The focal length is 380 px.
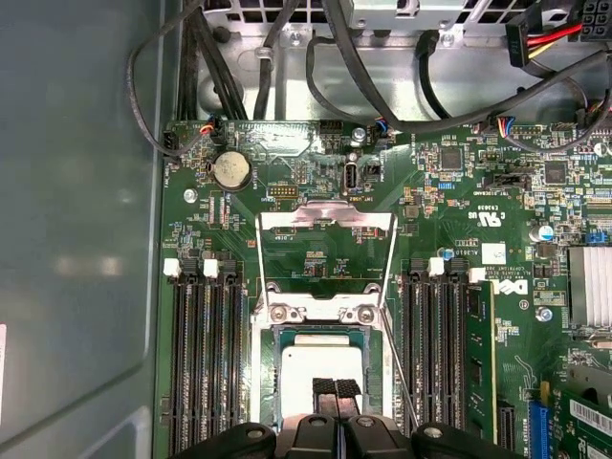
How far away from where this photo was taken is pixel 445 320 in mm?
201

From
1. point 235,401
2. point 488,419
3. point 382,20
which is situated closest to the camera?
point 382,20

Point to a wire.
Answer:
(402, 369)

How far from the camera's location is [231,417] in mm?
201

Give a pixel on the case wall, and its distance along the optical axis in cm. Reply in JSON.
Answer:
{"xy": [76, 238], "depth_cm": 14.1}

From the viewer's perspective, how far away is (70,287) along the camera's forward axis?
137 millimetres

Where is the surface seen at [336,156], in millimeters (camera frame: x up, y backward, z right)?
(44, -213, 17)

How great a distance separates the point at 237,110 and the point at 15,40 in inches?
4.97

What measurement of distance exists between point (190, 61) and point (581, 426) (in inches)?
11.03

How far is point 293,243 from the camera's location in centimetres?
21.0

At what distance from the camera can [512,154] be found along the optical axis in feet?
0.693

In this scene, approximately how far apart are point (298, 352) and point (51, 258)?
120mm

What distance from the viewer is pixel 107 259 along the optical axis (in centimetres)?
16.3

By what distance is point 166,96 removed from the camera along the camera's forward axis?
21.9 cm

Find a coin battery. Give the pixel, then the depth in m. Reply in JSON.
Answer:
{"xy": [230, 170], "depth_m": 0.208}

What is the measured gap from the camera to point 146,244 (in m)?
0.202

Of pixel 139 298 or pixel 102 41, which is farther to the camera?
pixel 139 298

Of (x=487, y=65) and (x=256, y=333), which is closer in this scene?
(x=256, y=333)

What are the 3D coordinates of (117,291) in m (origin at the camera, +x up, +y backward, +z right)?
(-0.026, -0.171, -0.086)

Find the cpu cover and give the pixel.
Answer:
(325, 218)

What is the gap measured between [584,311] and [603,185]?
7.2 centimetres
